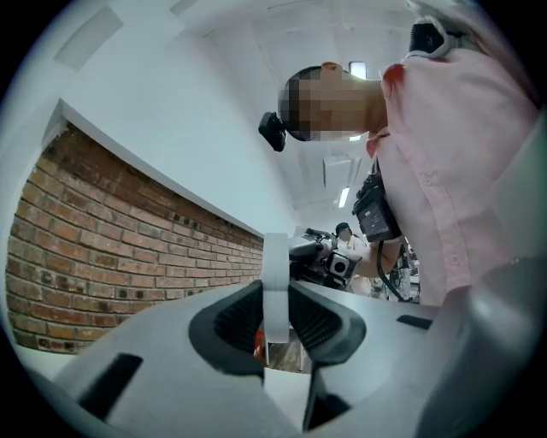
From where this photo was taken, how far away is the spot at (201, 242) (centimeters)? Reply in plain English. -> The range from the camera to the spot at (201, 242) is 74.3 centimeters.
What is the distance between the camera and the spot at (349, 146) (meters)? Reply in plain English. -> The distance from the camera to the spot at (349, 146) is 2.133 meters.
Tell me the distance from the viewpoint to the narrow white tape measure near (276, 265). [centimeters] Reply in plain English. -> In camera coordinates, the narrow white tape measure near (276, 265) has a depth of 10.8 centimeters.
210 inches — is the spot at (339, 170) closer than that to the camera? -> yes
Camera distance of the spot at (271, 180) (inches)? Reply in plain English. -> The range from the camera to the spot at (271, 180) is 77.8 inches.
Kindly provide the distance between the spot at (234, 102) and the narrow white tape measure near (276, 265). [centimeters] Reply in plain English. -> The distance separating the spot at (234, 102) and the narrow white tape measure near (276, 265) is roughly 169.0 centimeters.
